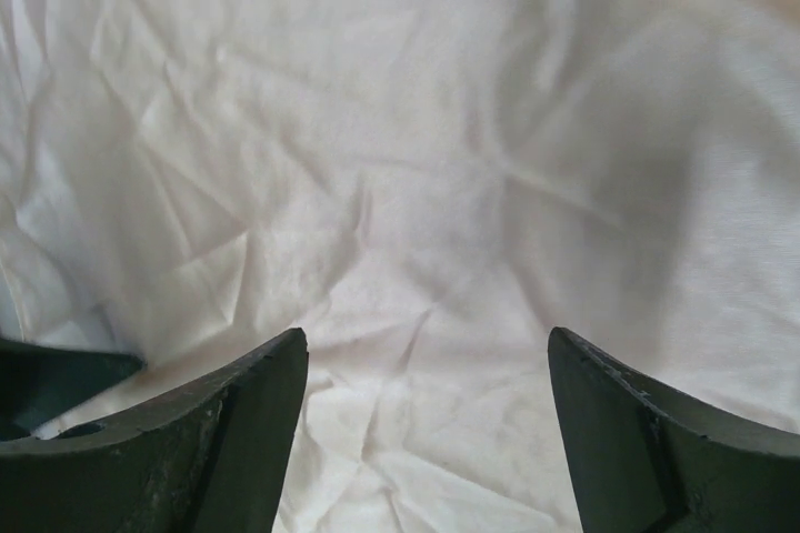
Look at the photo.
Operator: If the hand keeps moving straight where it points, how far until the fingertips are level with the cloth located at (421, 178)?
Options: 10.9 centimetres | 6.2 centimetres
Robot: 6.2 centimetres
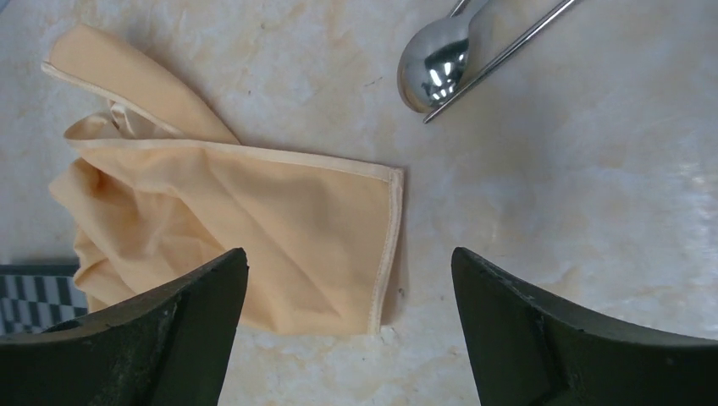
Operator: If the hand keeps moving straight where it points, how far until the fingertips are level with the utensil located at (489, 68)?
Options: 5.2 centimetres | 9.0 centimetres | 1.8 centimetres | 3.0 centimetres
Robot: 9.0 centimetres
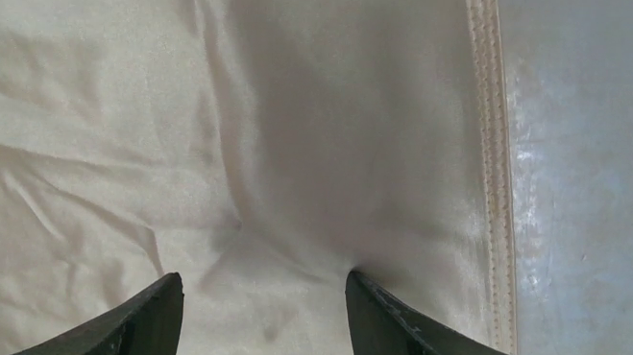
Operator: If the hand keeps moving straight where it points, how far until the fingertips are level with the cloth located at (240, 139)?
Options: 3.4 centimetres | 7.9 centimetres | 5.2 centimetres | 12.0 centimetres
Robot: 3.4 centimetres
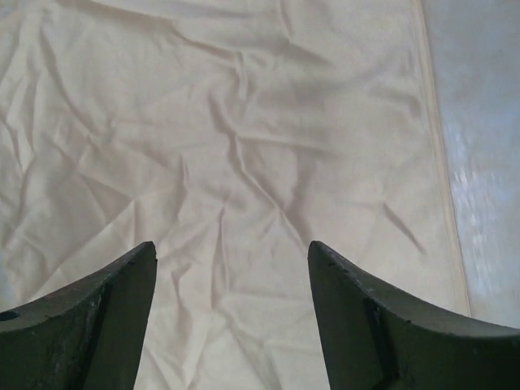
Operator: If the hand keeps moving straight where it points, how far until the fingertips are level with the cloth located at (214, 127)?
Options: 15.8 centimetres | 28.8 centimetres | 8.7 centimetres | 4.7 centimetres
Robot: 15.8 centimetres
